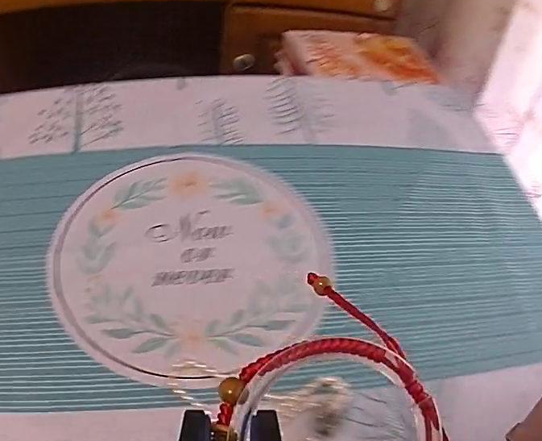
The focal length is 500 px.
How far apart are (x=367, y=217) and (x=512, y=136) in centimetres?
40.4

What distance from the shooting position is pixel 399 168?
446 millimetres

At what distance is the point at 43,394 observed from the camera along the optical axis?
0.868ft

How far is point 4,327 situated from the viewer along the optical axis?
0.950 feet

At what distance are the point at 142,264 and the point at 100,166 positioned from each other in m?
0.110

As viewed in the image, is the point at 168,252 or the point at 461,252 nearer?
the point at 168,252

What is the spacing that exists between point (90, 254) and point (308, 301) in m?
0.158

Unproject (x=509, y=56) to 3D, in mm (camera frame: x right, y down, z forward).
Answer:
(375, -267, 689)

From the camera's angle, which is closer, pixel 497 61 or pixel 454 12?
pixel 497 61

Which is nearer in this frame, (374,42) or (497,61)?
(497,61)

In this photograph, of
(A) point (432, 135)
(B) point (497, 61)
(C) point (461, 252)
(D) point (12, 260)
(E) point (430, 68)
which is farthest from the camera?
(E) point (430, 68)

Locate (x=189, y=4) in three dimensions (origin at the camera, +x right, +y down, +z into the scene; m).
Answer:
(-0.147, -0.419, 0.882)

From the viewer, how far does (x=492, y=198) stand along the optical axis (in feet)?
1.452

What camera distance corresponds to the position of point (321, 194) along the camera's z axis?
16.04 inches

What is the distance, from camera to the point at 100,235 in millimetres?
350

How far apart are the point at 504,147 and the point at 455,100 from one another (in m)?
0.194

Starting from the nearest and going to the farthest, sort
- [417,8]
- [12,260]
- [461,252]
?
[12,260]
[461,252]
[417,8]

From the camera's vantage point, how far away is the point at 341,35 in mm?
830

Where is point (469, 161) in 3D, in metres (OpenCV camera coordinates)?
(0.200, -0.064, 0.474)

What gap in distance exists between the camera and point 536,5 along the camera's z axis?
60.6cm

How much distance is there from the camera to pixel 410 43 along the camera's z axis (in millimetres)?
860

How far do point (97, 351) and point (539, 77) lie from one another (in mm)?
655

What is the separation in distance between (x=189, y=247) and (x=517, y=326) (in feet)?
0.852
